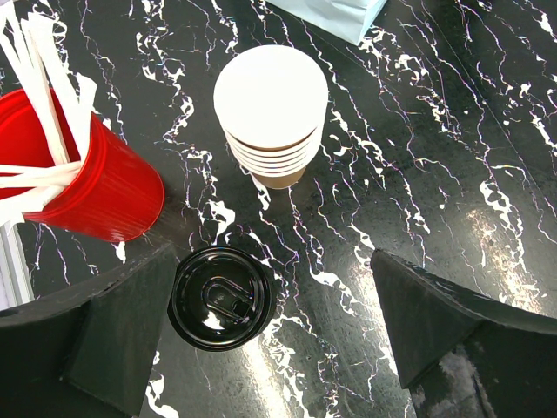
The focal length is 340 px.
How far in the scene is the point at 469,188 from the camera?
39.5 centimetres

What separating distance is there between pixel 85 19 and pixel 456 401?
23.27 inches

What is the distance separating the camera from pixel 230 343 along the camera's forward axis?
0.28 metres

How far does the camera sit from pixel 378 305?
1.218ft

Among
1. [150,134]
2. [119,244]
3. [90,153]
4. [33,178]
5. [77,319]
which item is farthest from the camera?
[150,134]

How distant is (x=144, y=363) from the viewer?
114 millimetres

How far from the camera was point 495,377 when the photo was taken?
0.220ft

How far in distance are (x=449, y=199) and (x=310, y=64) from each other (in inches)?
9.42

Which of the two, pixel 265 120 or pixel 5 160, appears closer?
pixel 265 120

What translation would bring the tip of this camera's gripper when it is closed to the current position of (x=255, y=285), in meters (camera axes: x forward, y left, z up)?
(0.152, 0.020, -0.045)

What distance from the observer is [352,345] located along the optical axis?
36.3cm

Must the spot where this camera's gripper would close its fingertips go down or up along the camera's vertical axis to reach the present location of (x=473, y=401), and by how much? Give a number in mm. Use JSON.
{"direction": "down", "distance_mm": 23}

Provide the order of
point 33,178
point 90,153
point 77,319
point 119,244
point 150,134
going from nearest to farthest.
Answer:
point 77,319
point 33,178
point 90,153
point 119,244
point 150,134

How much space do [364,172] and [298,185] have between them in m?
0.08

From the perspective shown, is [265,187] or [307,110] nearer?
[307,110]

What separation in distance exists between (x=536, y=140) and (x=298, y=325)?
359 mm

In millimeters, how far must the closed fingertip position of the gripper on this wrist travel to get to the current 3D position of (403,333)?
60

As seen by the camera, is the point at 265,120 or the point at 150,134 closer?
the point at 265,120

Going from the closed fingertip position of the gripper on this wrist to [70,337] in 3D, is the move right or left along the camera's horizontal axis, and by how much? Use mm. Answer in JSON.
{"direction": "left", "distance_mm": 44}

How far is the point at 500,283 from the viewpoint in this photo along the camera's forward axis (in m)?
0.37

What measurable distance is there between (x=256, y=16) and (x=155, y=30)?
140 millimetres

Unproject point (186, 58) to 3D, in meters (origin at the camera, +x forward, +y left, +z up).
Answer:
(0.449, 0.124, 0.204)

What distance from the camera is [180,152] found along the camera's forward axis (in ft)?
1.38

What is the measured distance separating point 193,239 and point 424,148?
0.970ft

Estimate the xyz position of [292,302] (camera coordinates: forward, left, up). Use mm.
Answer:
(375, -14, -100)

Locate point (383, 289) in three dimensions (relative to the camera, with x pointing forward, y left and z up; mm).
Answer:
(137, -42, -31)

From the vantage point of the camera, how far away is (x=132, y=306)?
0.342 feet
